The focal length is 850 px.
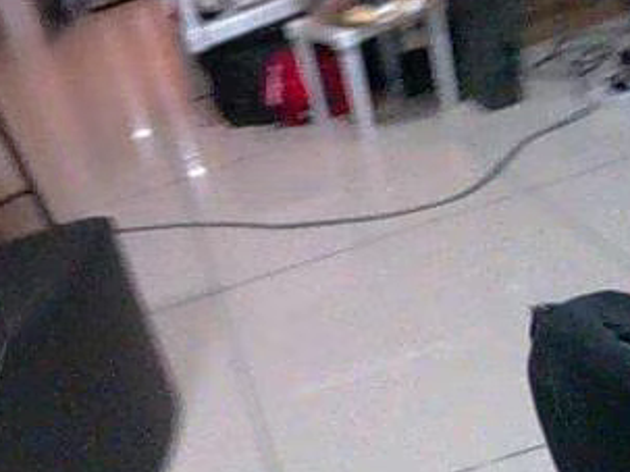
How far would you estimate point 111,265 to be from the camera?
3.314ft

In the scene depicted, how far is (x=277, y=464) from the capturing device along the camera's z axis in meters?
1.055

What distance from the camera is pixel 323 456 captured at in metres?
1.050

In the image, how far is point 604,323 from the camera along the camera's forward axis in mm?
91

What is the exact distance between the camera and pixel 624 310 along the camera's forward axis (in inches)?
3.68

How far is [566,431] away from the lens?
9.9 centimetres

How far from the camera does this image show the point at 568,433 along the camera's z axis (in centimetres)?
9.9
